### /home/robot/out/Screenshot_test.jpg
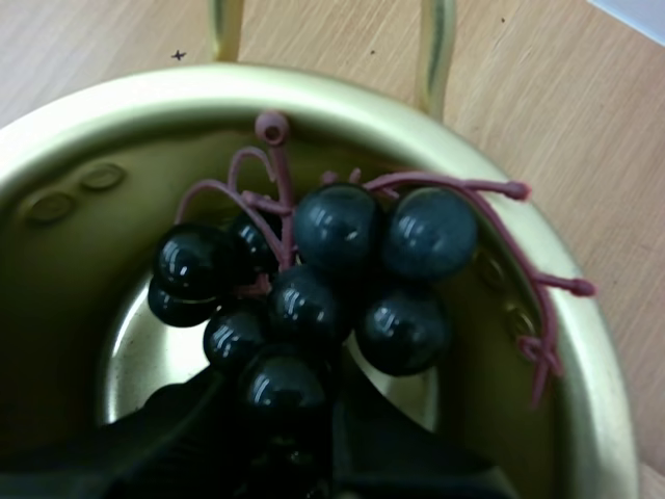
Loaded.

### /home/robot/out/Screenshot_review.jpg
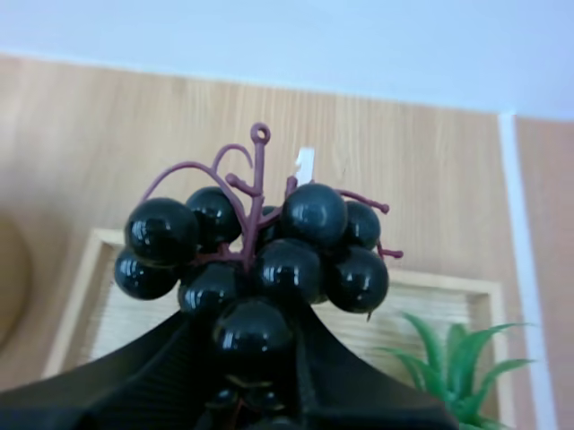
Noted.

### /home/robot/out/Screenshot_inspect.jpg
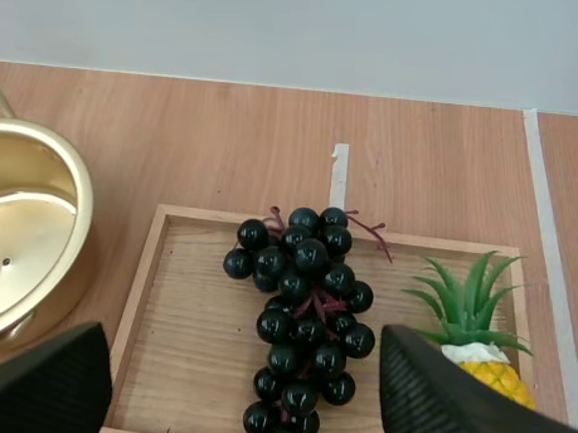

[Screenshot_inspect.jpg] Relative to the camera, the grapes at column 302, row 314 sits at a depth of 11.8in.
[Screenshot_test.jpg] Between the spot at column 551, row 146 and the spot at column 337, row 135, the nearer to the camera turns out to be the spot at column 337, row 135.
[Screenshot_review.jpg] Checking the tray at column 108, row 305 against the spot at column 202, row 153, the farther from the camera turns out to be the spot at column 202, row 153.
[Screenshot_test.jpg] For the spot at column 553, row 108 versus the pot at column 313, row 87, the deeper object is the spot at column 553, row 108.
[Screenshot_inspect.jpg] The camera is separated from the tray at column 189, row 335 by 12.8in.
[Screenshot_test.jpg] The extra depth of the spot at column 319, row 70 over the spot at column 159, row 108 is 3.1in.
